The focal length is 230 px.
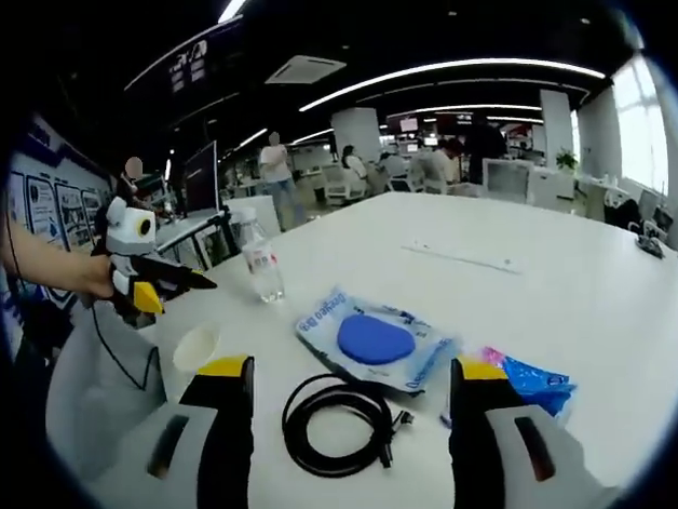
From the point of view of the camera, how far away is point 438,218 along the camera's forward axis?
0.68 metres

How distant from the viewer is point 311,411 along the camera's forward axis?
0.20 m

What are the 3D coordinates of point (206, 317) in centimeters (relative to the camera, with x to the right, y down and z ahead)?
(-27.7, 12.8, 40.6)

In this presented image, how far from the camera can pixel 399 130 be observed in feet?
10.34

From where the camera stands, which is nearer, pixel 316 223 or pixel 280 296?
pixel 280 296

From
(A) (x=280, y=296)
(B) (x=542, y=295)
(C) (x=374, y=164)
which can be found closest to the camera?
(B) (x=542, y=295)

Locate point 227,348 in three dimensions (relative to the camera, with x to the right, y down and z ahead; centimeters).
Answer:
(-18.2, 15.0, 31.4)

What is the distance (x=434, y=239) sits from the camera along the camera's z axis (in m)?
0.55

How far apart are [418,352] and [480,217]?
23.27 inches

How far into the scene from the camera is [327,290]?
0.42 meters

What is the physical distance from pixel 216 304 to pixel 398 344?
1.291ft

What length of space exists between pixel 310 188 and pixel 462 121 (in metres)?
3.72

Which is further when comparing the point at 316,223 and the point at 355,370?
the point at 316,223

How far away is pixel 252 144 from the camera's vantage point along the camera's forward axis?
4946mm

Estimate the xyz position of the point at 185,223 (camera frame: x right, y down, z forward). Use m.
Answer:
(-0.599, -0.125, 0.736)

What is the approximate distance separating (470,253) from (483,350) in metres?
0.29

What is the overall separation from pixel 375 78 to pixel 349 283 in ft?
14.71

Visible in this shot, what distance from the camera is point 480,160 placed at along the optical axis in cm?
195.8

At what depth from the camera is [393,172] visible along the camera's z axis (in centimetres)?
316.3

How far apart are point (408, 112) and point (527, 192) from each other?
2395 mm

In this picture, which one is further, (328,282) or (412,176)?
(412,176)

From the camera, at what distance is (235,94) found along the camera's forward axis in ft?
1.81

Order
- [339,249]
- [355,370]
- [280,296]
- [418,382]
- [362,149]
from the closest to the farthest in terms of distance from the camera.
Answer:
[418,382] < [355,370] < [280,296] < [339,249] < [362,149]
